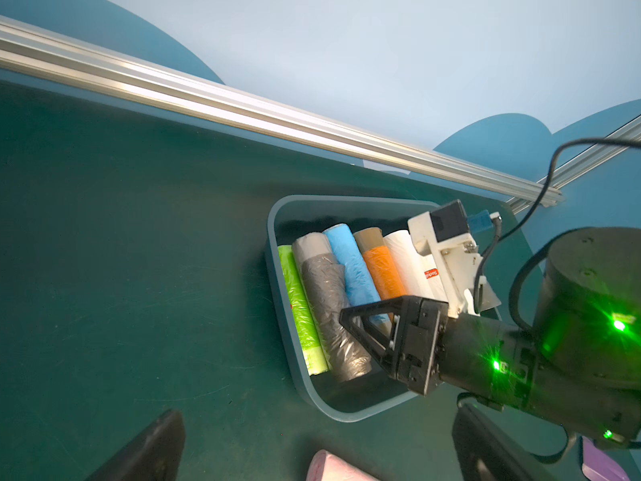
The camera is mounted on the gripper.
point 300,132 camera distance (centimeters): 41.1
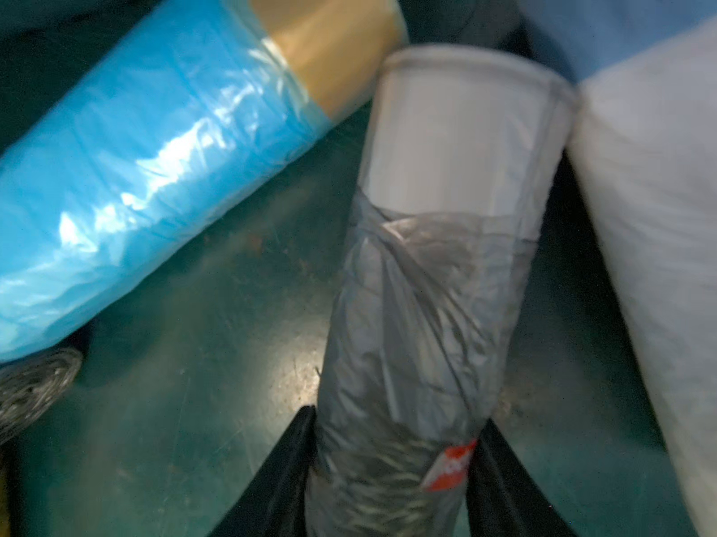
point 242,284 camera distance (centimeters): 11.5
